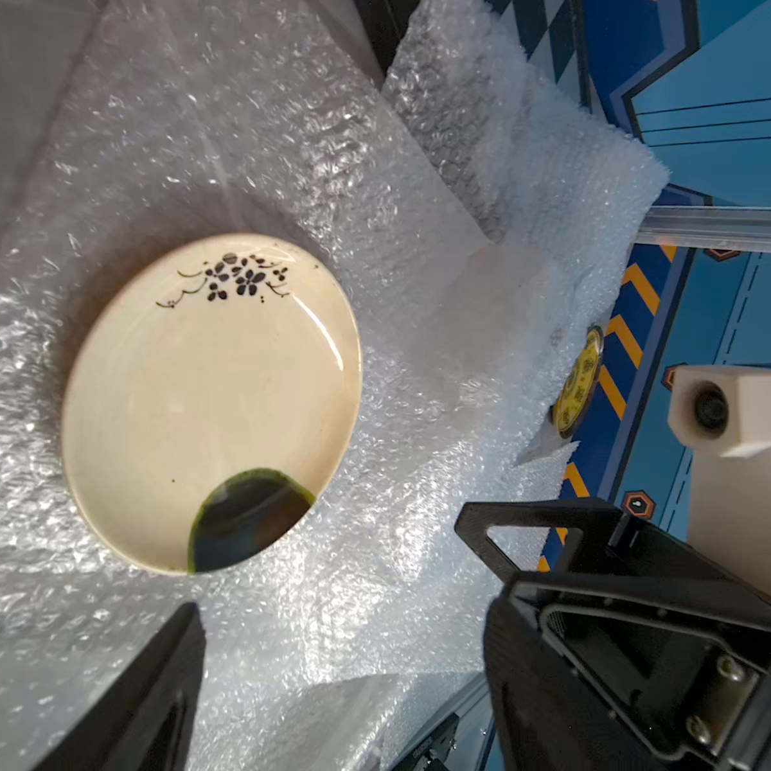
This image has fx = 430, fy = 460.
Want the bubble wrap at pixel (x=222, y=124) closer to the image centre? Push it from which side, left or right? left
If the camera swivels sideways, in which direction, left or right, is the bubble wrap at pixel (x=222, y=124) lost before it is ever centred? right
